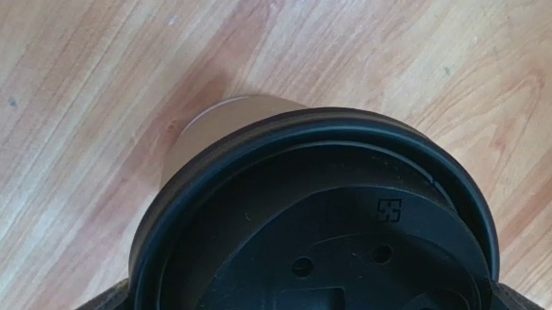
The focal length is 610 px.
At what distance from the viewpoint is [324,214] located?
0.114 metres

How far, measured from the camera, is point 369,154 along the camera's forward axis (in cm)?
12.6

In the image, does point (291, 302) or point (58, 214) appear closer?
point (291, 302)

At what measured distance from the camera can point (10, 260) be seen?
21.7cm

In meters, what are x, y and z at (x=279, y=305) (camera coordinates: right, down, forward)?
(0.001, 0.030, 0.119)

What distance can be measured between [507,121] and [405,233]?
13.9 cm

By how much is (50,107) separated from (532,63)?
174 millimetres

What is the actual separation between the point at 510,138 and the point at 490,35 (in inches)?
1.69

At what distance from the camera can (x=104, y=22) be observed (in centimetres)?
20.1

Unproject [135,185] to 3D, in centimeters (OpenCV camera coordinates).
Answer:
(-4.9, 1.1, 21.8)

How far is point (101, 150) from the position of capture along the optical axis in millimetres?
212

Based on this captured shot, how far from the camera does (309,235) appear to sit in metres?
0.115

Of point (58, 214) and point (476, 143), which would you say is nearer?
point (58, 214)

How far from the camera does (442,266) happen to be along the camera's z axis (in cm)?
12.4

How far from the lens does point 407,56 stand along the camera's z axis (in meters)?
0.223

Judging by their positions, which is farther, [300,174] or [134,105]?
[134,105]

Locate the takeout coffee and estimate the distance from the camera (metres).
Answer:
(316, 288), 0.119 metres
